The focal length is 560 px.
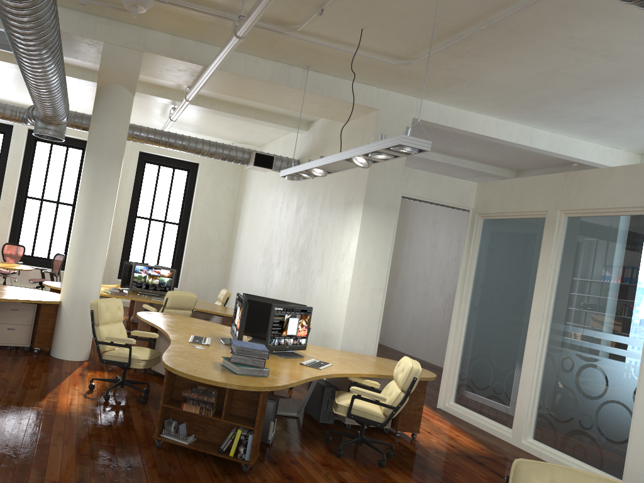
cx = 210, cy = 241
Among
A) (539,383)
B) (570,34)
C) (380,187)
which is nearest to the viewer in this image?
(570,34)

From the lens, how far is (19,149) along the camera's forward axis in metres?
13.5

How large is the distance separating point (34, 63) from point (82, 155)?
8459 mm

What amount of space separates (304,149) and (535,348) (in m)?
5.30

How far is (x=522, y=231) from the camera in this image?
7.43m

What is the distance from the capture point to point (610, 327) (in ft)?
19.7

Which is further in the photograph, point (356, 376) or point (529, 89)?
point (529, 89)

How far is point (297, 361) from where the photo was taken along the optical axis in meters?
5.85

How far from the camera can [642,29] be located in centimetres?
519

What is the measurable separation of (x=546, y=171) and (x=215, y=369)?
363 inches

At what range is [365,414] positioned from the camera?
5.27 meters

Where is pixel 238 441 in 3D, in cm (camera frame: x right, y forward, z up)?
(22, 456, -164)

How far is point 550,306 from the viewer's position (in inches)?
267

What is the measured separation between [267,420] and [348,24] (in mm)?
4281

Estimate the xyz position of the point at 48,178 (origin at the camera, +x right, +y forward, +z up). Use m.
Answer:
(-5.83, 20.08, 2.28)

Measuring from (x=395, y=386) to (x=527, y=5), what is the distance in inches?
146

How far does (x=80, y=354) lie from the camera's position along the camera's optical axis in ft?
24.4

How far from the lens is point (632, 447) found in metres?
5.48

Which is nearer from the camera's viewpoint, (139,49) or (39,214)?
(139,49)

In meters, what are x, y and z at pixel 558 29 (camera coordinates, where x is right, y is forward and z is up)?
(3.40, 5.45, 2.07)

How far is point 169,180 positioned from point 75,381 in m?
16.5

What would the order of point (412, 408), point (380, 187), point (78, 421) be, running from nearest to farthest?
point (78, 421), point (412, 408), point (380, 187)

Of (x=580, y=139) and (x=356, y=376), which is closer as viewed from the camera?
(x=356, y=376)
